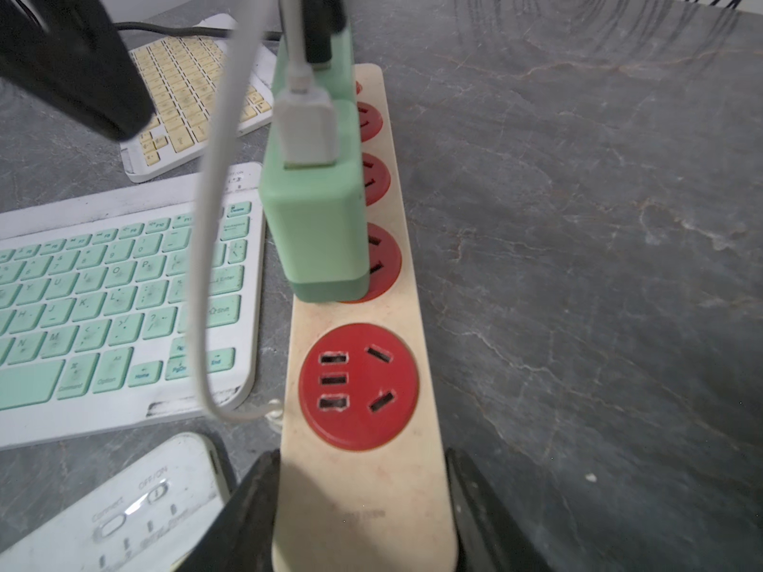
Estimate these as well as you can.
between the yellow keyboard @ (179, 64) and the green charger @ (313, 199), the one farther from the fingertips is the yellow keyboard.
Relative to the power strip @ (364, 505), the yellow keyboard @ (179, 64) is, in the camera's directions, 7in left, 10in up and 9in forward.
